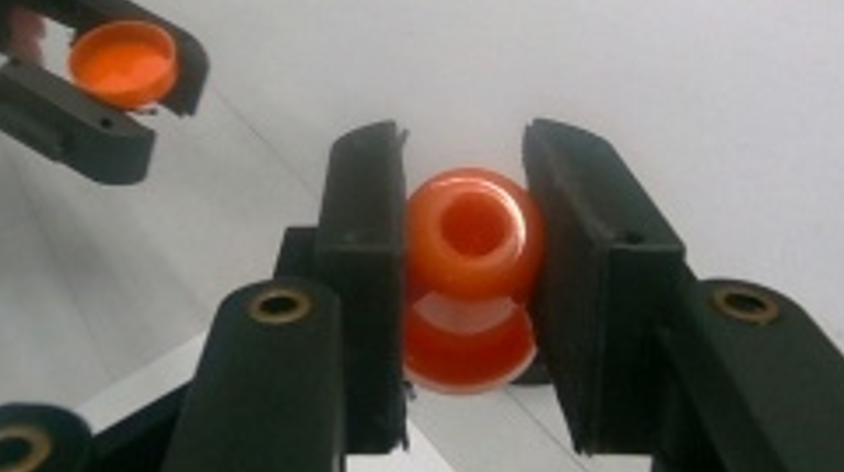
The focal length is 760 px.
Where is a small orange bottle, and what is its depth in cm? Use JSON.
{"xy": [474, 260], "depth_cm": 9.1}
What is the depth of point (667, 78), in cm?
32.8
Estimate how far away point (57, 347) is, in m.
0.248
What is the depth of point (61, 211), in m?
0.300
